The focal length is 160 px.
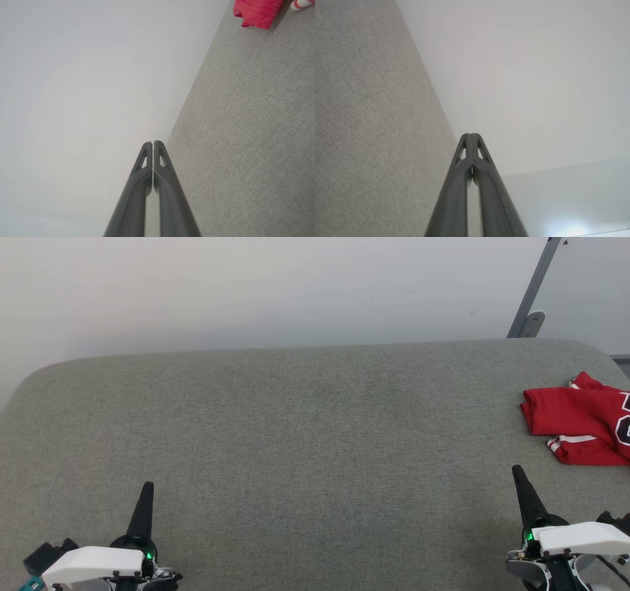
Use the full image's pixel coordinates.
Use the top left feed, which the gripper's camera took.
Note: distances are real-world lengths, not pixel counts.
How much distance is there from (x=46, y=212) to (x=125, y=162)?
49.9 centimetres

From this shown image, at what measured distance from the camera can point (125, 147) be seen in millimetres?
680

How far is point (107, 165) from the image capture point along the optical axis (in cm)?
69.5

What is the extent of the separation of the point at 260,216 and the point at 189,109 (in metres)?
0.240

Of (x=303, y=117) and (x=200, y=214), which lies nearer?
(x=303, y=117)

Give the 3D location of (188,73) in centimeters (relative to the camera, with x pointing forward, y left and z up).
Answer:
(58.8, -10.9, 16.1)

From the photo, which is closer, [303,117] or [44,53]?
[303,117]

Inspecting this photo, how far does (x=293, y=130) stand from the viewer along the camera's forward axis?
147mm

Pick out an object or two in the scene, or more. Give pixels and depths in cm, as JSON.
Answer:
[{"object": "garment", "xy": [257, 12], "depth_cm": 18.3}]

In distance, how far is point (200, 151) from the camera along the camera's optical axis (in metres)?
0.274

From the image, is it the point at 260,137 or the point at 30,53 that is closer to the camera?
the point at 260,137

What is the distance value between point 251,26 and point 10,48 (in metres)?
0.605

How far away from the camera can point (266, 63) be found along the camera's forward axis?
192 mm

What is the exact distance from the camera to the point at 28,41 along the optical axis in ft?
1.452

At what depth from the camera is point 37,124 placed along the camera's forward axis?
1.878 ft

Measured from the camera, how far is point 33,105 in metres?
0.539

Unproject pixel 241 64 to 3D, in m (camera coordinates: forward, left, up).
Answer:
(0.234, -0.118, 0.076)

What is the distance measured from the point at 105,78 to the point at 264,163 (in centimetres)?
49.4
